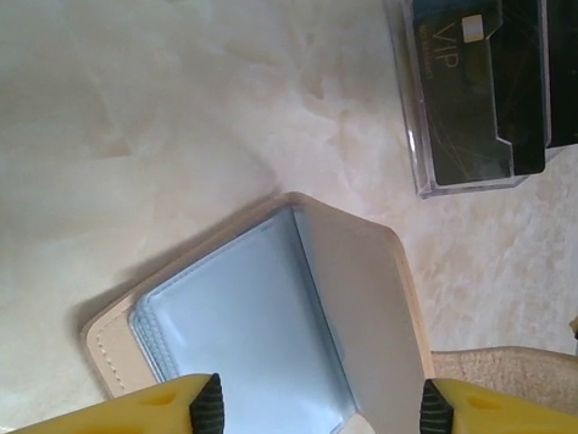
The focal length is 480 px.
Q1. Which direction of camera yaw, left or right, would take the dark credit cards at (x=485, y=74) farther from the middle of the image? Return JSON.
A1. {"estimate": "left"}

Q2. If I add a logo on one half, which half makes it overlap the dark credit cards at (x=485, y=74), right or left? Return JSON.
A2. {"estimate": "right"}

